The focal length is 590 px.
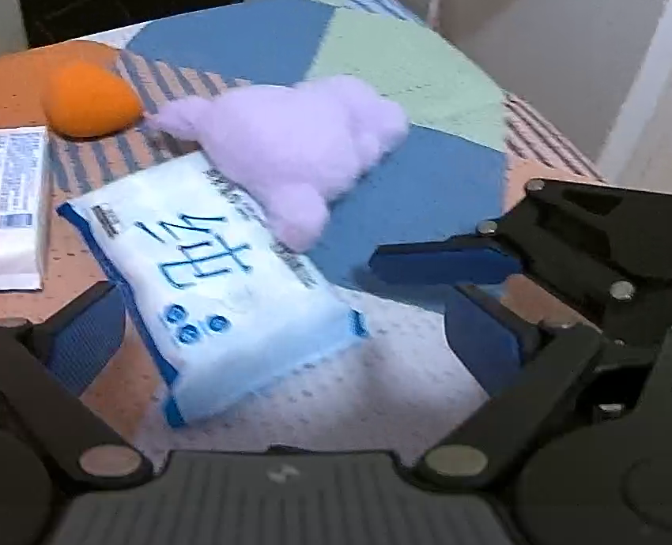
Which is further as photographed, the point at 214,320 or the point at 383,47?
the point at 383,47

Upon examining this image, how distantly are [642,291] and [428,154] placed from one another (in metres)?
0.168

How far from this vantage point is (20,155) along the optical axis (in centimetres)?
24.2

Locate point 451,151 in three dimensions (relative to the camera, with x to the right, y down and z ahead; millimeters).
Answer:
(63, -64, 313)

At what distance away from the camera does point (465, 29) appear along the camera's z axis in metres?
1.113

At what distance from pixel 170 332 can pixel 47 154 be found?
124mm

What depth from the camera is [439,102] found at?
0.339 m

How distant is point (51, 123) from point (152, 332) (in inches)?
5.48

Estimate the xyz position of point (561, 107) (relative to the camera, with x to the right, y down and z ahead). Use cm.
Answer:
(39.2, -26.7, 93.4)

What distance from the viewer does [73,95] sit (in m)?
0.263

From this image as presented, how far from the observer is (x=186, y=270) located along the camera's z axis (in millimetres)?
223

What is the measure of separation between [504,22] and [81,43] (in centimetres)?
88.1

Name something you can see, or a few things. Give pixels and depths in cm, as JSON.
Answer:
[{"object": "white-and-blue pack", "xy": [226, 288], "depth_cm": 22.1}, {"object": "orange sponge", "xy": [92, 99], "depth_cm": 26.7}, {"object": "patchwork cloth", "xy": [399, 59], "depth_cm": 36.2}, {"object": "lilac plush", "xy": [304, 147], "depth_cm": 24.9}]

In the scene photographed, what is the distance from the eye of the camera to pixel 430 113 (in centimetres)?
33.2

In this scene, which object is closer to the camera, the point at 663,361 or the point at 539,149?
the point at 663,361

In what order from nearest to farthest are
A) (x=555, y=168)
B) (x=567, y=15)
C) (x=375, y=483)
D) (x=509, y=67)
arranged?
1. (x=375, y=483)
2. (x=555, y=168)
3. (x=567, y=15)
4. (x=509, y=67)

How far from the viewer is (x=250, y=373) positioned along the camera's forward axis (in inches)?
8.30

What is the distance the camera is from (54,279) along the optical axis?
0.767ft
